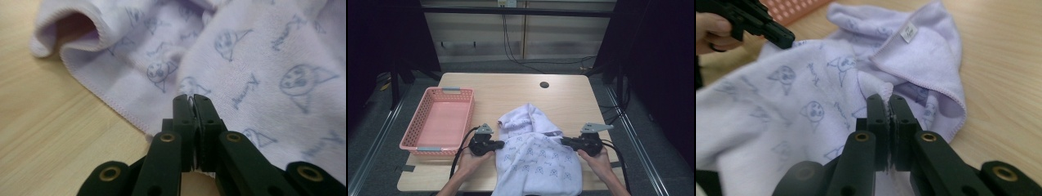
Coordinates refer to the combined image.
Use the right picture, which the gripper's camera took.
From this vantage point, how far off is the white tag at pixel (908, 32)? Roughly 0.230 m.
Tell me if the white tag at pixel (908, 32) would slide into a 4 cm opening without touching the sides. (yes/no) Yes
